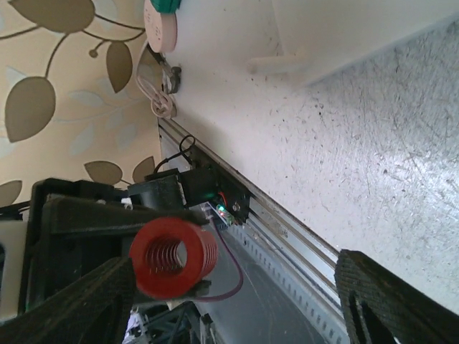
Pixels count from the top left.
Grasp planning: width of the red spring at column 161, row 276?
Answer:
Somewhere near 3.2 centimetres.
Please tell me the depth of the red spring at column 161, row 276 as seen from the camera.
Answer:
I'd estimate 11.1 centimetres.
